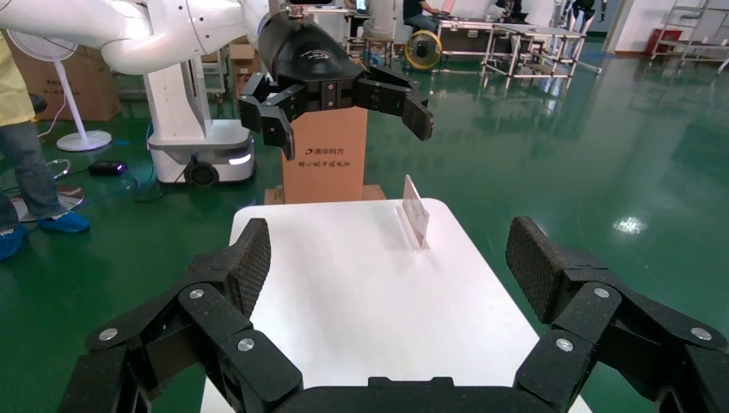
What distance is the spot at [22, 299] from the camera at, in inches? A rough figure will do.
Approx. 62 inches
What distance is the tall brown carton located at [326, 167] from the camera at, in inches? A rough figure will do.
Approx. 67 inches
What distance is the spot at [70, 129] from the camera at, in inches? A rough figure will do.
Approx. 120 inches
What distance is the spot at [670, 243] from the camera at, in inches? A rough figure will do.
Approx. 80 inches
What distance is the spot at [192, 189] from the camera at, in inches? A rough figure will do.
Approx. 91 inches
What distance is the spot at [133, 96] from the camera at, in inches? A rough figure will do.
Approx. 146 inches
